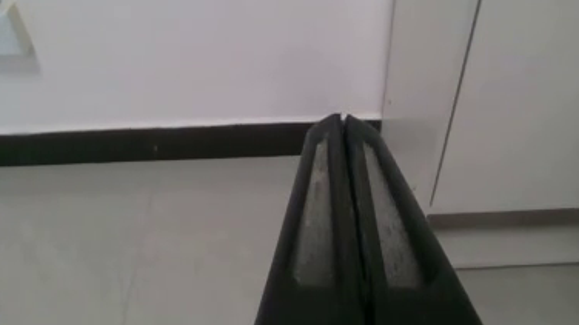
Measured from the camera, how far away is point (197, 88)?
71.8 cm

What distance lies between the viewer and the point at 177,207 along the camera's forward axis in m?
0.733

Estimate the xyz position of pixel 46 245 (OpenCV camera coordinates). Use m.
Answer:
(-0.333, 0.114, 0.698)

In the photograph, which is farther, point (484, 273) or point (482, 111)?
point (484, 273)

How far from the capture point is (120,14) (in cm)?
64.1

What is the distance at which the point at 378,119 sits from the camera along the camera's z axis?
2.508 ft

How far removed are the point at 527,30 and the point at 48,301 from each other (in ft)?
2.055

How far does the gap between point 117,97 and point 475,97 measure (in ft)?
1.619

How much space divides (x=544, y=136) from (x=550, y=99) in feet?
0.156

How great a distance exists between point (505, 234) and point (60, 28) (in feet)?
2.132

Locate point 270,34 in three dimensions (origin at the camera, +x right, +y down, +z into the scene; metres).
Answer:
(-0.026, -0.171, 0.669)

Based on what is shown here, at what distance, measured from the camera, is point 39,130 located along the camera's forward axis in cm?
75.0

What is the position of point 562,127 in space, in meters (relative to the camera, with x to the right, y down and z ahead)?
(0.272, -0.035, 0.492)

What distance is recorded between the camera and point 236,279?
25.96 inches

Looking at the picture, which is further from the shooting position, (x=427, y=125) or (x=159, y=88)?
(x=159, y=88)

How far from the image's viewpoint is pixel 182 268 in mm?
671

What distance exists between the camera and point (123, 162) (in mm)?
784

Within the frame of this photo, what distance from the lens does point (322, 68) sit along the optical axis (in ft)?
2.319

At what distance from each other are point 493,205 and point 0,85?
0.663 meters

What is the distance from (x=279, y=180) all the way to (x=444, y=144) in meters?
0.317

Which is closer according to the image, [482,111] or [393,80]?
[482,111]
